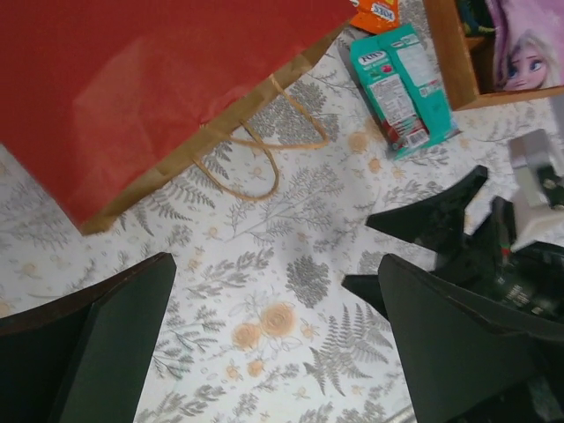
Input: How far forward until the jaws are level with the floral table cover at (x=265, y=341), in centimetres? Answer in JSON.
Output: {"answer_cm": 6.0}
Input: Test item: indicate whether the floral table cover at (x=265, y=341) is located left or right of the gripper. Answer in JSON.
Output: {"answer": "left"}
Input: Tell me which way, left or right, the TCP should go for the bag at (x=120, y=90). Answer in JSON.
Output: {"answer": "left"}
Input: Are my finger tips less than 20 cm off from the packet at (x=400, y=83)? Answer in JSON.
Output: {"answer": false}
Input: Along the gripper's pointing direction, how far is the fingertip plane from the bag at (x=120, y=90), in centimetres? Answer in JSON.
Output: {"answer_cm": 14.6}
